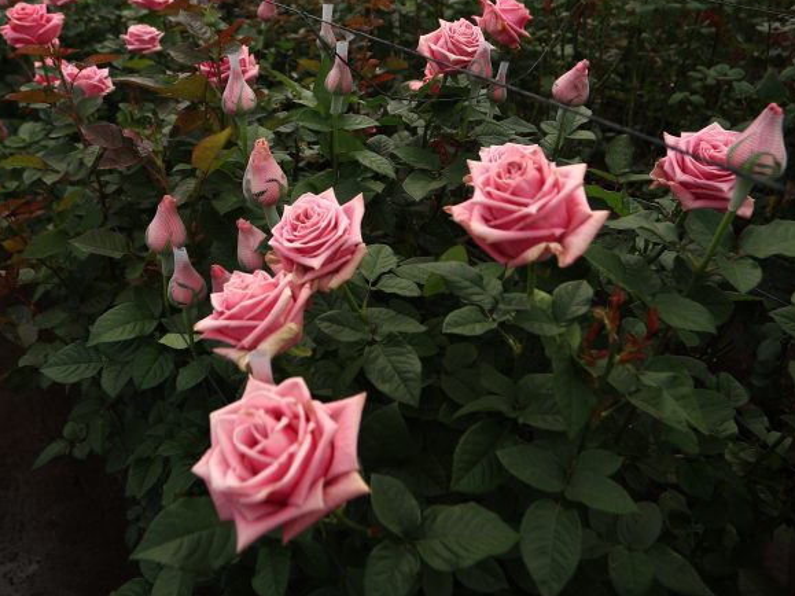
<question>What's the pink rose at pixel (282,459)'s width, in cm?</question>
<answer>Just about 11 centimeters.</answer>
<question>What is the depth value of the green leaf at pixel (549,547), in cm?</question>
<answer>Around 48 centimeters.</answer>
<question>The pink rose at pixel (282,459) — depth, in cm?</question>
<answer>The pink rose at pixel (282,459) sits about 43 centimeters away.</answer>
